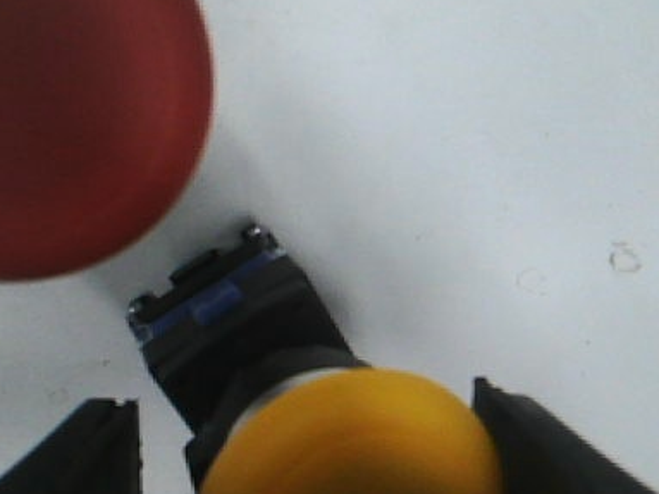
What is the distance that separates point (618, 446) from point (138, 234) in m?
0.158

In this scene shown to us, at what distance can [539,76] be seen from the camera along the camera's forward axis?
7.00 inches

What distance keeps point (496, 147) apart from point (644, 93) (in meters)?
0.036

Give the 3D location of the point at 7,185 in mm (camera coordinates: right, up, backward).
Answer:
(-30, 6, -77)

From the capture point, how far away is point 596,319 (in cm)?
19.6

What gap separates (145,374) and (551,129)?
0.099m

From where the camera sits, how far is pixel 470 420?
0.105 meters

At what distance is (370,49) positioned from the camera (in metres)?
0.165

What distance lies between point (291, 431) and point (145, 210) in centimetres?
3.1

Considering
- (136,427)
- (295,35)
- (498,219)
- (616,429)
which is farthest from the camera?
(616,429)

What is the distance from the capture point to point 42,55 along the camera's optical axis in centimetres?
7.6

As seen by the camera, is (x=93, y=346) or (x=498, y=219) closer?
(x=93, y=346)

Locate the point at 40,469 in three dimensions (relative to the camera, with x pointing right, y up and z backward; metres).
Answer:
(-0.033, -0.025, -0.096)

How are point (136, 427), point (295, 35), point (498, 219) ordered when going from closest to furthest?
1. point (136, 427)
2. point (295, 35)
3. point (498, 219)

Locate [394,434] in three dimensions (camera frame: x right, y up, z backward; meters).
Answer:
(0.008, -0.022, -0.098)

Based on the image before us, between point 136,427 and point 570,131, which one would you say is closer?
point 136,427

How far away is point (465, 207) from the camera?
0.588ft

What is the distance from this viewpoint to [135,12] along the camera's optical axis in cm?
7.8

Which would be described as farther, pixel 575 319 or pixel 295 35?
pixel 575 319

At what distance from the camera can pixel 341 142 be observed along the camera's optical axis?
167 mm

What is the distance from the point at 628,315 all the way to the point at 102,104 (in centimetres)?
15.3

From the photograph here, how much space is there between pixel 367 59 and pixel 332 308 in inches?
2.00

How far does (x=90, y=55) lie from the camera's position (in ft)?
0.253
